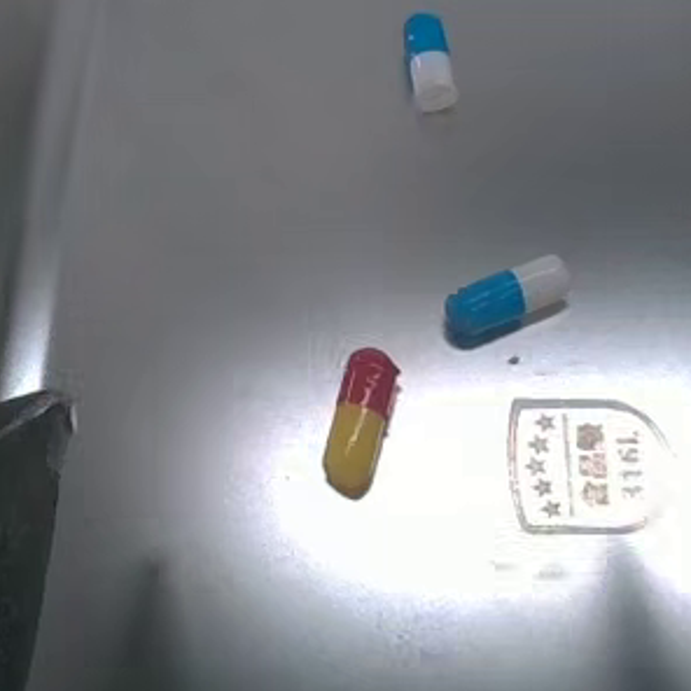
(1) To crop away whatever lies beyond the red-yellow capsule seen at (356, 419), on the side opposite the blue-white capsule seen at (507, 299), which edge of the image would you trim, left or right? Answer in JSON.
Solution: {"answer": "left"}
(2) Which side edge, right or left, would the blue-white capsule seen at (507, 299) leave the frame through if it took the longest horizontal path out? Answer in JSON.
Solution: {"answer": "left"}
